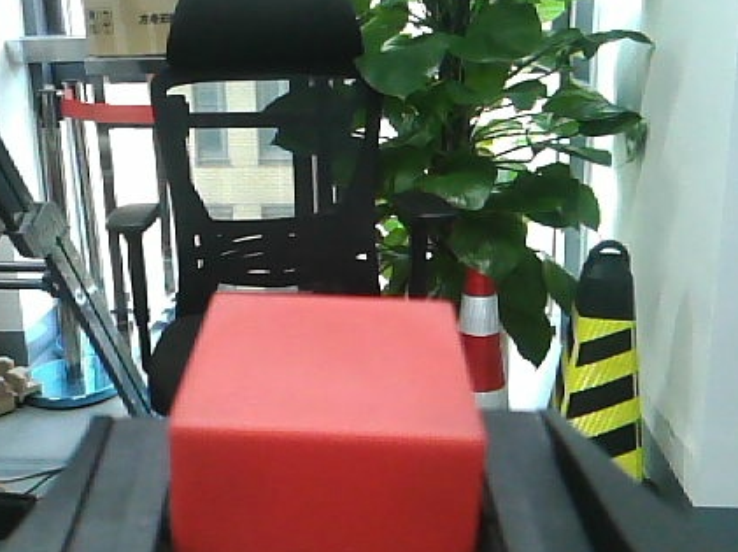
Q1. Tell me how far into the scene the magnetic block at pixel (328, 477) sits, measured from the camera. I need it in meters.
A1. 0.09 meters

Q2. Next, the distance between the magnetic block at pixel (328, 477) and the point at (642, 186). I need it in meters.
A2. 2.10 meters

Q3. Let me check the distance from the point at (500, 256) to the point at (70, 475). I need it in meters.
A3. 1.84 meters

